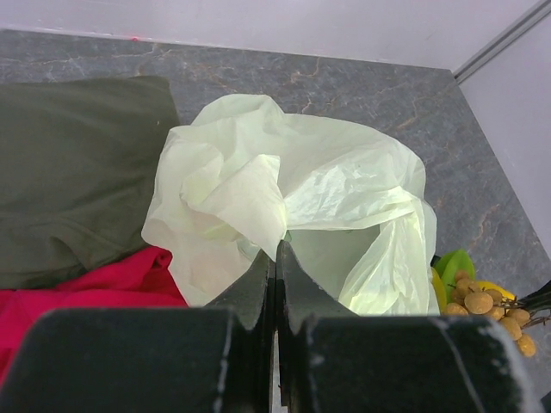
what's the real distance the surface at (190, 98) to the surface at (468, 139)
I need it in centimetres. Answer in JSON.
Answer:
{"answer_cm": 62.9}
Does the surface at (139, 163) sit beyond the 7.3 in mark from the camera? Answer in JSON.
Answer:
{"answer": true}
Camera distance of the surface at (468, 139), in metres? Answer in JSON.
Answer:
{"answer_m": 0.770}
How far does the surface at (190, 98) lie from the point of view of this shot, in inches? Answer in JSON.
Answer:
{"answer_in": 19.4}
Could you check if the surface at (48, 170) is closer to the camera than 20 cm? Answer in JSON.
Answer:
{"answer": false}
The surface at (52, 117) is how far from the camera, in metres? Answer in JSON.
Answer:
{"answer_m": 0.366}
